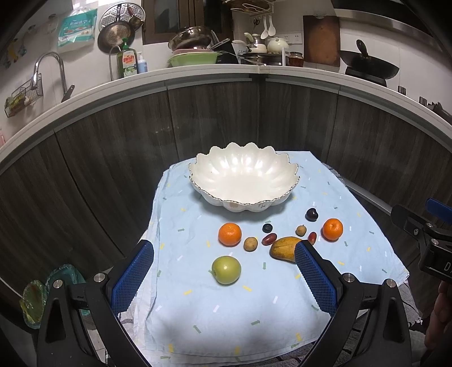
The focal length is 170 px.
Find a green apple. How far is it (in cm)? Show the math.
Location: (226, 269)
Endpoints: (211, 270), (241, 270)
Size in pixels = 241 - 211 = 30 px
Actual size ≈ 4.7 cm
Distance from the camera = focal length × actual size / size in pixels = 170 × 4.7 / 30 = 26.6 cm
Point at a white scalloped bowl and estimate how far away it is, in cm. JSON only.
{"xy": [236, 177], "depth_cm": 50.5}
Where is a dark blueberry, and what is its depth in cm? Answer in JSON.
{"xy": [267, 227], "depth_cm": 35.0}
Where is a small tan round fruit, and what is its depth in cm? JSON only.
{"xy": [250, 245], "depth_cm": 30.9}
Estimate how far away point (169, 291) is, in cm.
25.2
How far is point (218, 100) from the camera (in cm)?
62.0
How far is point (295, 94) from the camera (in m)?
0.576
